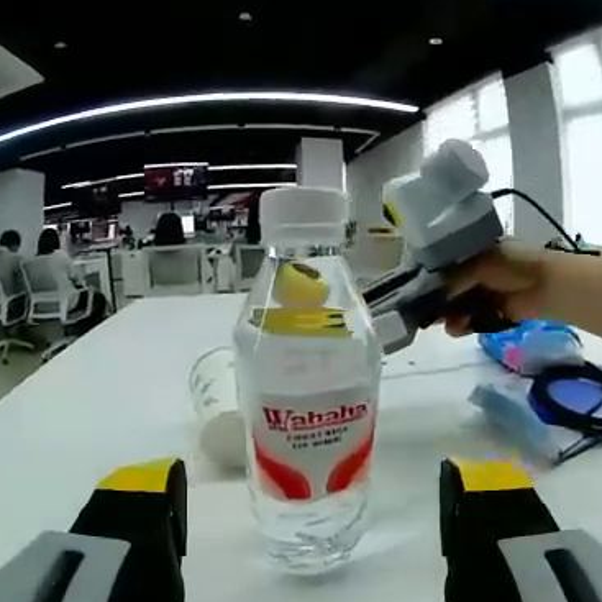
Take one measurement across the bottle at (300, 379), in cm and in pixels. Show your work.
Real size ~ 5.0 cm
Edges: (238, 383), (379, 376)
Size in the image = sqrt((379 - 238)**2 + (383 - 376)**2) = 141 px
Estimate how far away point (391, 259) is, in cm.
326.2
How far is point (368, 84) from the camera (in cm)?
390.5
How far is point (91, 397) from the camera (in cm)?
31.0
